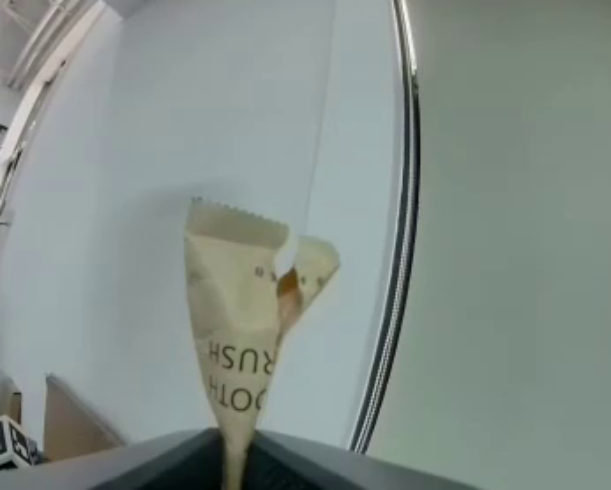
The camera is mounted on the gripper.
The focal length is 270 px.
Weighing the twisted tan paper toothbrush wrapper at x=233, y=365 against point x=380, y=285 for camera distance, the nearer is the twisted tan paper toothbrush wrapper at x=233, y=365.
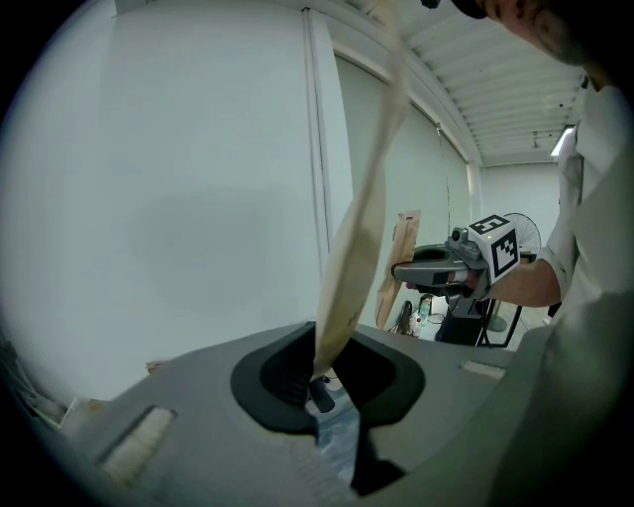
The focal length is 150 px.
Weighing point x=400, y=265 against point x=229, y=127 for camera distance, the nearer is point x=400, y=265.
